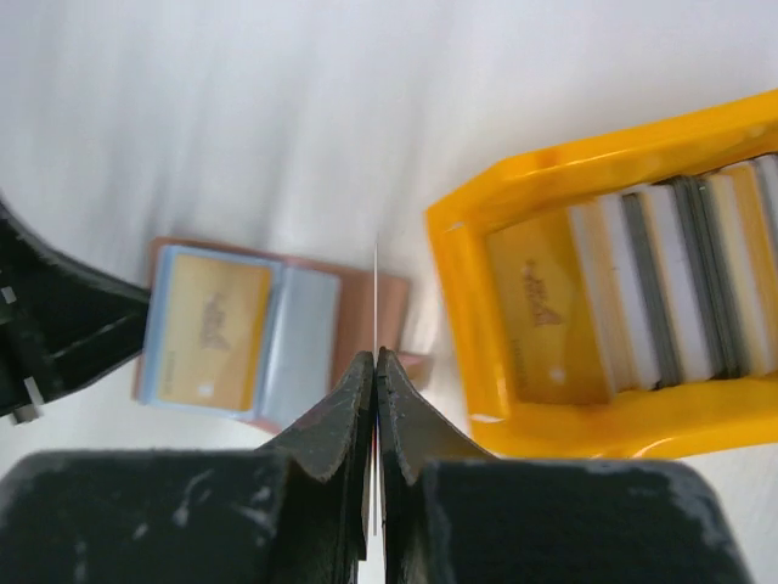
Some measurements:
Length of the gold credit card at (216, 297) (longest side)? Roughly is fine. It's 9 cm long.
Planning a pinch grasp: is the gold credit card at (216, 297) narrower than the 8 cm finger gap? Yes.
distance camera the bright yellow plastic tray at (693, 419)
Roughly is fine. Roughly 18 cm.
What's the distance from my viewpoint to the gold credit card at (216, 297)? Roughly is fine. Approximately 27 cm.
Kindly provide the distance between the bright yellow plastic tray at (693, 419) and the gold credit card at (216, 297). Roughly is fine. It's about 24 cm.
